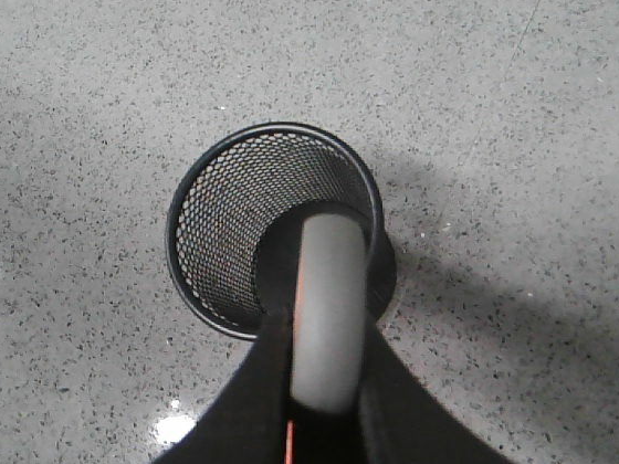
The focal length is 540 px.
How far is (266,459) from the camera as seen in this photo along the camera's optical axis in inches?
2.64

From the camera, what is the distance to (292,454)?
0.088 metres

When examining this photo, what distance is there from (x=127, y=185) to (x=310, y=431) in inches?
11.60

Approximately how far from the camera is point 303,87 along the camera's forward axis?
0.337m

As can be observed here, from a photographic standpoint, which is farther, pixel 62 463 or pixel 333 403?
pixel 62 463

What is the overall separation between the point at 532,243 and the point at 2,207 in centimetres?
33.1

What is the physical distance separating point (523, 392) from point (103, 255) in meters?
0.250

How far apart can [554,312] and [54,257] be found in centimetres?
29.2

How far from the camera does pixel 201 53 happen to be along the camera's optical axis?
0.362m

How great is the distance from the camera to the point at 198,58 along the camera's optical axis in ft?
1.187

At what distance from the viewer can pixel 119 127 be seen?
361mm

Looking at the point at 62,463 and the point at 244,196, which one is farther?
the point at 62,463

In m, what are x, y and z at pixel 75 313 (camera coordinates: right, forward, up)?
(-0.140, 0.332, -0.049)

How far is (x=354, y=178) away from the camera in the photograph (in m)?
0.222

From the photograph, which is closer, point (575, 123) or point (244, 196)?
point (244, 196)

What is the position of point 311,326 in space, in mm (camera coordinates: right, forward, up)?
(0, 83, -14)

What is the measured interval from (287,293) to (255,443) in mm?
226

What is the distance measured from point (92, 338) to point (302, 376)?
277mm

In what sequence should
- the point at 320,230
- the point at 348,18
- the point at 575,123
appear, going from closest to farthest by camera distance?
the point at 320,230
the point at 575,123
the point at 348,18

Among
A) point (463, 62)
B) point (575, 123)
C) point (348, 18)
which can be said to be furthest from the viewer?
point (348, 18)

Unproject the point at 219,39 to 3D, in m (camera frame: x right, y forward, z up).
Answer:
(-0.061, 0.362, 0.130)

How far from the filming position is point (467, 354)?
10.84 inches

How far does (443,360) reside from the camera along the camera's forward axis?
0.910 feet
